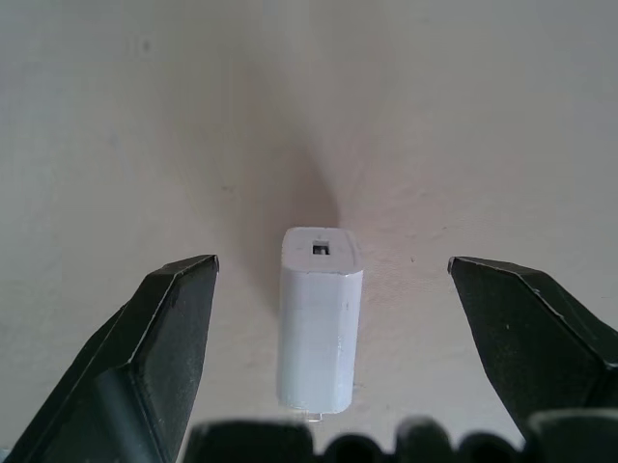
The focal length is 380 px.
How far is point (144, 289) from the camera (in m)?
0.073
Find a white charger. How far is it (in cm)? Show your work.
Location: (321, 258)
Opposite edges: (315, 413), (324, 228)
Size in the image = √((324 − 315)² + (413 − 228)²) = 185 px
Real size ≈ 5.9 cm
Depth = focal length × real size ÷ size in the image = 380 × 5.9 ÷ 185 = 12.1 cm
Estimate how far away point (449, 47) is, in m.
0.125
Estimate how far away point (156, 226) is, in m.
0.141
